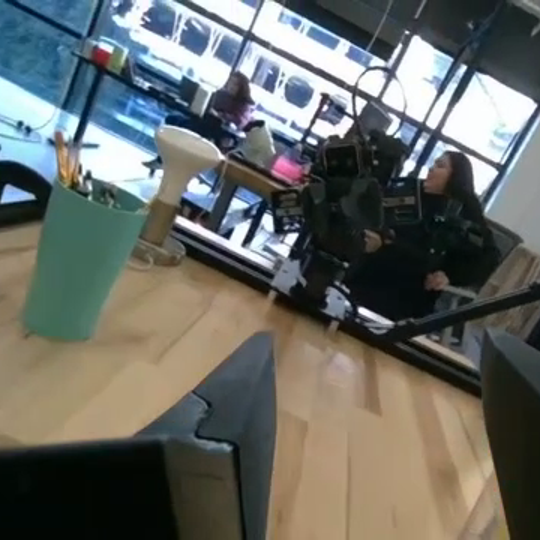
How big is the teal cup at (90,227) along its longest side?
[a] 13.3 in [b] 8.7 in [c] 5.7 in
c
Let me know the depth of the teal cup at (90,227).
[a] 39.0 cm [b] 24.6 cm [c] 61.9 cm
a
